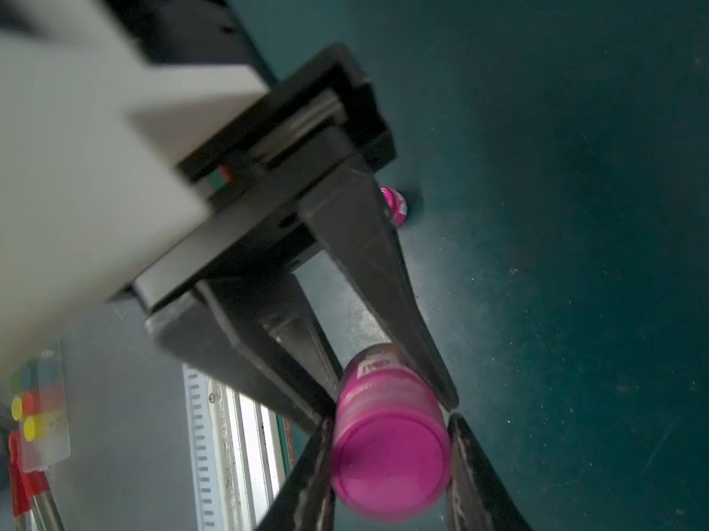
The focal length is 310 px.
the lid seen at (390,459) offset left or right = 1 mm to the right
